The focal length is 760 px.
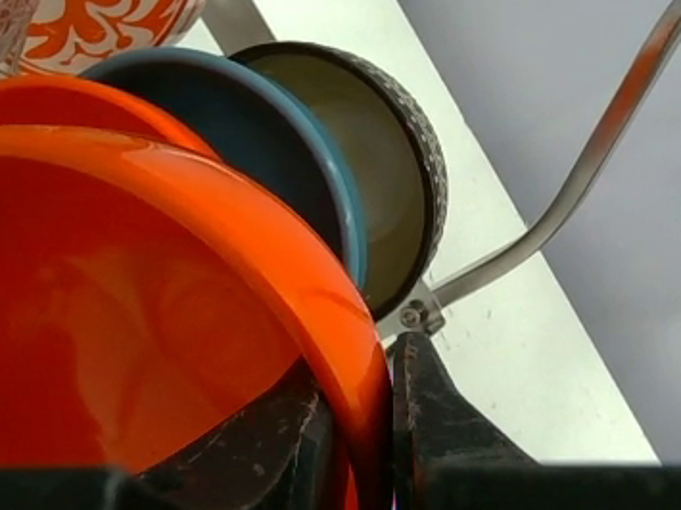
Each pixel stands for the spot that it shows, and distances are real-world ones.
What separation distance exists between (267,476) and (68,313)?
11.1 cm

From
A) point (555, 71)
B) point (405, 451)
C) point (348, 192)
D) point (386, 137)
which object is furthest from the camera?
point (555, 71)

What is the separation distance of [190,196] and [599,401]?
533 millimetres

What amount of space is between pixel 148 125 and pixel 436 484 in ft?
0.535

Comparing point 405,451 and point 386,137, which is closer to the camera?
point 405,451

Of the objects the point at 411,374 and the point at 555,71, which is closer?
the point at 411,374

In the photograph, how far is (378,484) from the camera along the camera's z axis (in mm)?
110

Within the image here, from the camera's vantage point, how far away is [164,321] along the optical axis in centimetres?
17.5

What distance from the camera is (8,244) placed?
16.0 centimetres

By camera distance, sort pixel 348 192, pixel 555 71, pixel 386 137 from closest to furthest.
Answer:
1. pixel 348 192
2. pixel 386 137
3. pixel 555 71

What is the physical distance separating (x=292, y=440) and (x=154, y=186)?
0.044 metres

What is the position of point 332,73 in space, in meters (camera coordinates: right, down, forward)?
(-0.002, -0.062, 0.262)

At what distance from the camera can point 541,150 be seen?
2.109 ft

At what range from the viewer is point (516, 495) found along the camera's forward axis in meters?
0.033

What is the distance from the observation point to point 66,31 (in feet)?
0.996

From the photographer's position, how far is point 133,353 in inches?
7.01

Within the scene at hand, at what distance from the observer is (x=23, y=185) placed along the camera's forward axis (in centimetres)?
14.8

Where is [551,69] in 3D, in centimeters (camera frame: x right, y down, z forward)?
(17.8, -15.5, 62.2)

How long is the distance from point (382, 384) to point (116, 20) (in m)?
0.236

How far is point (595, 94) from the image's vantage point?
1.992ft

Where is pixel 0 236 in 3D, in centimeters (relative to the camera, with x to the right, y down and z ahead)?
(-6.8, -0.4, 15.8)

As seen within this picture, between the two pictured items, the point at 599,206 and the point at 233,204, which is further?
the point at 599,206

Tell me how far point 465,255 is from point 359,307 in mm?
410
